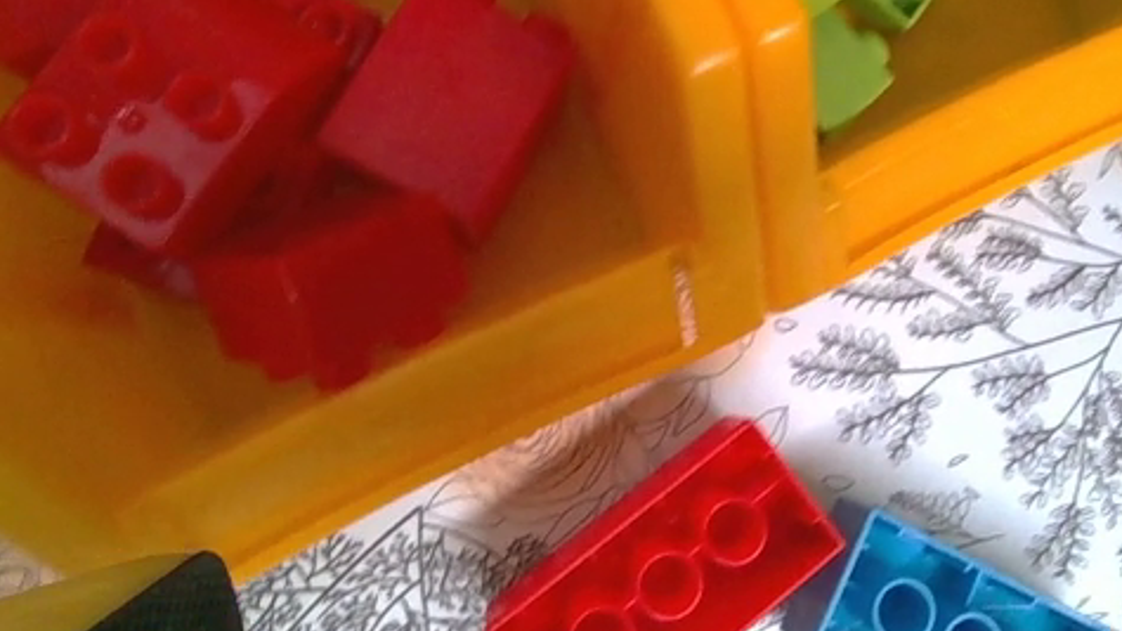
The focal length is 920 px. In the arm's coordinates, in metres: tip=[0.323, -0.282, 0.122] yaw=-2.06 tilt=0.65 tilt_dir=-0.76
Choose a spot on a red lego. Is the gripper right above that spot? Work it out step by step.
Red lego: at (664, 580)
Where the gripper would land: (591, 509)
Error right in the picture ≈ 0.013 m
Error up in the picture ≈ -0.014 m
Picture right, in the arm's axes = (cos(yaw), sin(yaw)) = (cos(-2.06), sin(-2.06)) = (-0.470, -0.883)
Picture up, in the arm's axes = (-sin(yaw), cos(yaw)) = (0.883, -0.470)
Move = error right × picture right + error up × picture up = 0.013 × (-0.470, -0.883) + (-0.014) × (0.883, -0.470) = (-0.018, -0.005) m
New position = tip + move = (0.323, -0.282) + (-0.018, -0.005) = (0.305, -0.287) m
Length of the move = √((-0.018)² + (-0.005)²) = 0.019 m
Lined up (within 0.02 m)? 0.019 < 0.02, so yes
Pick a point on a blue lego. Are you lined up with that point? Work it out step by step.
Blue lego: at (905, 615)
Where the gripper would land: (591, 509)
Error right in the picture ≈ 0.062 m
Error up in the picture ≈ -0.023 m
Picture right, in the arm's axes = (cos(yaw), sin(yaw)) = (cos(-2.06), sin(-2.06)) = (-0.470, -0.883)
Picture up, in the arm's axes = (-sin(yaw), cos(yaw)) = (0.883, -0.470)
Move = error right × picture right + error up × picture up = 0.062 × (-0.470, -0.883) + (-0.023) × (0.883, -0.470) = (-0.049, -0.044) m
New position = tip + move = (0.323, -0.282) + (-0.049, -0.044) = (0.274, -0.326) m
Length of the move = √((-0.049)² + (-0.044)²) = 0.066 m
Lined up (within 0.02 m)? 0.066 ≥ 0.02, so no
